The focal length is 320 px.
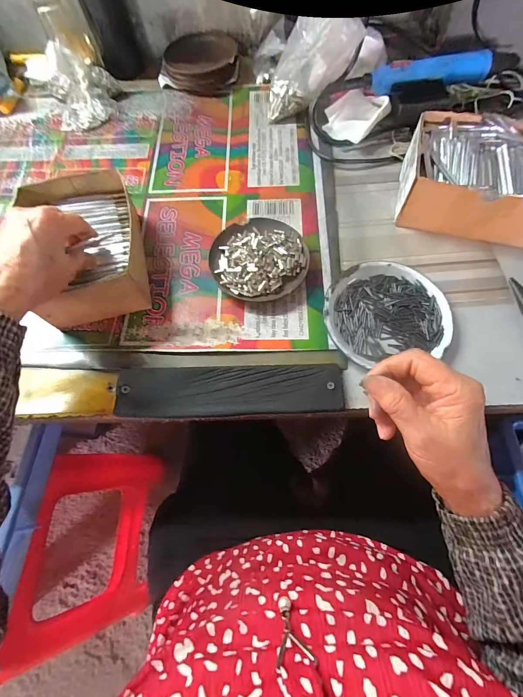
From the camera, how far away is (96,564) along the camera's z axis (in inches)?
33.33

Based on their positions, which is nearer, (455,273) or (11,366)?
(11,366)

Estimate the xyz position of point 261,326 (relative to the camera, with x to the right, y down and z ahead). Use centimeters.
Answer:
(0.0, -2.5, 36.4)

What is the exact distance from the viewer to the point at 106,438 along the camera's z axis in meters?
0.958

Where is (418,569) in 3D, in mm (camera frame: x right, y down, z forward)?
(170, 240, 353)

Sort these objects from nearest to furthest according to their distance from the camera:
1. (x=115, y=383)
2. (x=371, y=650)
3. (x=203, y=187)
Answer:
(x=371, y=650) < (x=115, y=383) < (x=203, y=187)

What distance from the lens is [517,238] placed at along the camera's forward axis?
1.260ft

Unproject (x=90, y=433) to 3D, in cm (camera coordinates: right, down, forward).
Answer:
(-46.9, 23.4, 89.1)

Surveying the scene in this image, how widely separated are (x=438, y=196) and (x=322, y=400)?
0.264 meters

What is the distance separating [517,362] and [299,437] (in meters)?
0.695

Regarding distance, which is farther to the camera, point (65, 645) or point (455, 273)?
point (65, 645)

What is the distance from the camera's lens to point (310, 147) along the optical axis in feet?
1.543

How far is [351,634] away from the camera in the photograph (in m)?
0.237

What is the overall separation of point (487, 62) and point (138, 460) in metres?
0.948

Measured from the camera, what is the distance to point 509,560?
0.227 meters

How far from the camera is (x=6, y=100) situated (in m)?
0.498

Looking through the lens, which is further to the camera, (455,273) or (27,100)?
(27,100)

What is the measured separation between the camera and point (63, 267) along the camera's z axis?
0.294 meters

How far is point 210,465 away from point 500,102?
72.4cm

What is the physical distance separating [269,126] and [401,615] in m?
0.601

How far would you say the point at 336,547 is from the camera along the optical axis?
33.5 centimetres

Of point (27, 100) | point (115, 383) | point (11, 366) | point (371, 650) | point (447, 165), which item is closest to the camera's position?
point (371, 650)

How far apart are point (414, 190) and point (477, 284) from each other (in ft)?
0.435
